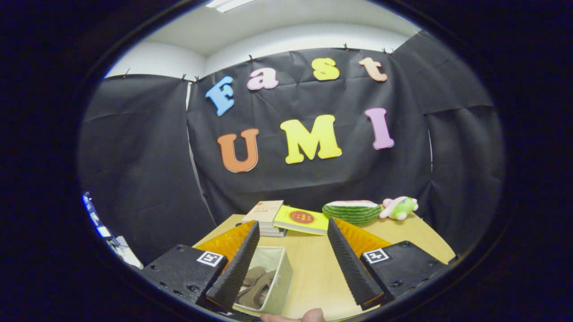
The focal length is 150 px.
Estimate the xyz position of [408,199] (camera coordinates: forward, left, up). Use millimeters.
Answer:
(517, -549, -179)

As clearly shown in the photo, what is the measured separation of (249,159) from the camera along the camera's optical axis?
980mm

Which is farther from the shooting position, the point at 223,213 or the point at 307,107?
the point at 223,213

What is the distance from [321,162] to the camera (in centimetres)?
89.3

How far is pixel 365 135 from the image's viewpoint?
80.3 centimetres

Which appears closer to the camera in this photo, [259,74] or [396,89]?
[396,89]

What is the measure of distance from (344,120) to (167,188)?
1.387 metres

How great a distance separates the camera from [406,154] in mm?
766

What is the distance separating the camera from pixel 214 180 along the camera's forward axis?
3.442 ft

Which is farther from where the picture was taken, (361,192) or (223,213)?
(223,213)

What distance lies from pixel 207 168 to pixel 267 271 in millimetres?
975

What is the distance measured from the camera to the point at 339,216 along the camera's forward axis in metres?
0.653

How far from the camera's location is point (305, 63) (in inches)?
31.52

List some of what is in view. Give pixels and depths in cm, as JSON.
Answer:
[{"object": "tabletop", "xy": [313, 268], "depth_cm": 38.0}, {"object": "yellow book", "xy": [302, 220], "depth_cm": 63.9}, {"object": "watermelon-patterned cushion", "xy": [352, 211], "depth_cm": 61.0}, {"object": "plush toy", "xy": [399, 207], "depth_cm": 52.5}]

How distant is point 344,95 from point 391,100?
333 millimetres

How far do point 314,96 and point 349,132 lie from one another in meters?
0.351

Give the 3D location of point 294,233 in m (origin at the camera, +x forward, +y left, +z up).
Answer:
(0.635, -0.011, -0.368)

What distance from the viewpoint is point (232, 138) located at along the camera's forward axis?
3.233ft
